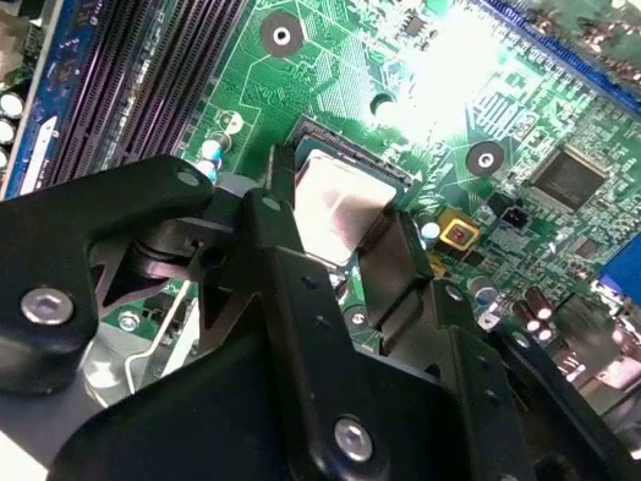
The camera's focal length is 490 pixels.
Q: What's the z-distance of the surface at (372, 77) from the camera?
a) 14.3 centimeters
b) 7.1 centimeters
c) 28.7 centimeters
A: a
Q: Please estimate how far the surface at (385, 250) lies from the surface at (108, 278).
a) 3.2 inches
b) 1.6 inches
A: a
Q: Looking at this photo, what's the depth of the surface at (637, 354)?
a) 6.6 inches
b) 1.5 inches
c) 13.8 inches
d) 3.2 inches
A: a
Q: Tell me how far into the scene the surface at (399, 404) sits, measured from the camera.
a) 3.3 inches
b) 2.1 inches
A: a
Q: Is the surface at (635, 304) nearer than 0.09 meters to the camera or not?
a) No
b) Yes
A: a
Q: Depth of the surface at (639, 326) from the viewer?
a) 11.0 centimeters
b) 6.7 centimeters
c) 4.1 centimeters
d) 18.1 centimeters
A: d
